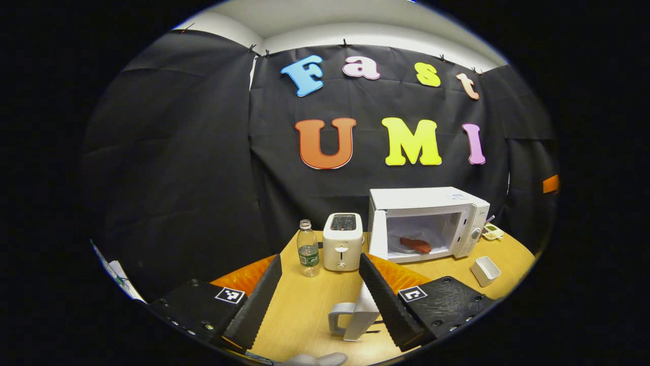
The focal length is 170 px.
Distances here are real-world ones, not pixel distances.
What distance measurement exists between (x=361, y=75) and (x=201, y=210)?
1.219 m

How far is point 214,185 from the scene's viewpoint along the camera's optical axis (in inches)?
25.80

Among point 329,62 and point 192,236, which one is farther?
point 329,62

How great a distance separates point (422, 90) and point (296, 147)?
912 millimetres

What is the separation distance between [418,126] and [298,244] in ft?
3.028

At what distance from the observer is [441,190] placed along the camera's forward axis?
552 mm

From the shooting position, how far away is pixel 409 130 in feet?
2.582

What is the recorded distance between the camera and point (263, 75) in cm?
77.1

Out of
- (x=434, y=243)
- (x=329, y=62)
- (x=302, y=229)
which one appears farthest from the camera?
(x=329, y=62)

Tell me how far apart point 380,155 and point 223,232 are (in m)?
0.947

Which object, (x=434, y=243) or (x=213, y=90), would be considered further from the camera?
(x=213, y=90)

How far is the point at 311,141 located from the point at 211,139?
0.527m

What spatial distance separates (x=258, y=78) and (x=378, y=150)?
2.982 feet

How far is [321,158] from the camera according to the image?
85.0 cm

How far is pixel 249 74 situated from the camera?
711mm

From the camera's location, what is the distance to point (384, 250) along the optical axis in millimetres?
230

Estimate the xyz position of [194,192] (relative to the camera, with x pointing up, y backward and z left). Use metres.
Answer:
(-0.038, -0.573, 0.590)

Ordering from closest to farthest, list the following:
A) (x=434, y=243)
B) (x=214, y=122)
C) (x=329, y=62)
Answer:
(x=434, y=243)
(x=214, y=122)
(x=329, y=62)

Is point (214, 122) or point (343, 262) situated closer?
point (343, 262)

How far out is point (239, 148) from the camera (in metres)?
0.757

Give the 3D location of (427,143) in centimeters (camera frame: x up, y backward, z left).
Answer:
(27.4, -77.6, -61.2)

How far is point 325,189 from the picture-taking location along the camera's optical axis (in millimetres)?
864

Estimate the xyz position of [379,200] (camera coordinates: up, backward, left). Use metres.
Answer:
(-0.057, -0.517, -0.188)
